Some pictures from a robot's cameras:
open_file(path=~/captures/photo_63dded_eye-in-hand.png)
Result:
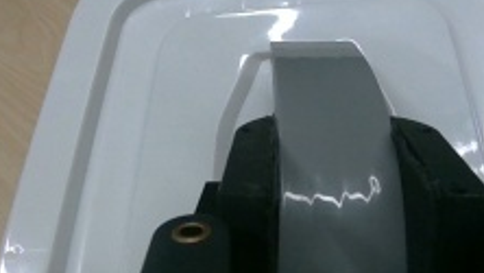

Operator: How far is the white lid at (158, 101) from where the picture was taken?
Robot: 0.322 m
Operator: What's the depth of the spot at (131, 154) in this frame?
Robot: 0.306 m
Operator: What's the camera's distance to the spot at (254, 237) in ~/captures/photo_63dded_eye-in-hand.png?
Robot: 0.082 m
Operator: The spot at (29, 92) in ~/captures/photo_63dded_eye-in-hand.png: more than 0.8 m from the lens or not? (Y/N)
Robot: N
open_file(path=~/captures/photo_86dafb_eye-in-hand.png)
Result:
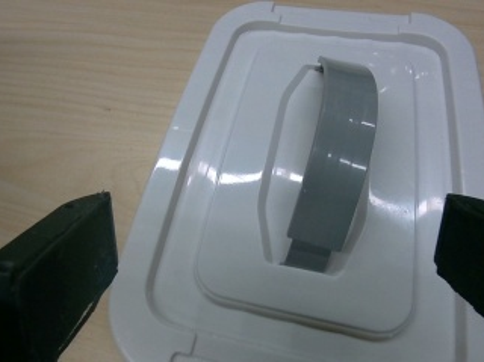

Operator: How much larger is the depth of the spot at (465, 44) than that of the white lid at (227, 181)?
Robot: 0.035 m
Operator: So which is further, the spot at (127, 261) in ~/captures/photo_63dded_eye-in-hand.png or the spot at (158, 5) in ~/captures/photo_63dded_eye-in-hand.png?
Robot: the spot at (158, 5) in ~/captures/photo_63dded_eye-in-hand.png
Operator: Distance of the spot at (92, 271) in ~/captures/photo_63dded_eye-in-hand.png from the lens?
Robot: 0.272 m
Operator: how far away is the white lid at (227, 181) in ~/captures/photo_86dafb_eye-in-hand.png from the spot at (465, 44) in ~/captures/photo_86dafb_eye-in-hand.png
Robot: 0.177 m
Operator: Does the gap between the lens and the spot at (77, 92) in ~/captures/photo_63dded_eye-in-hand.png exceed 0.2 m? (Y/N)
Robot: Y
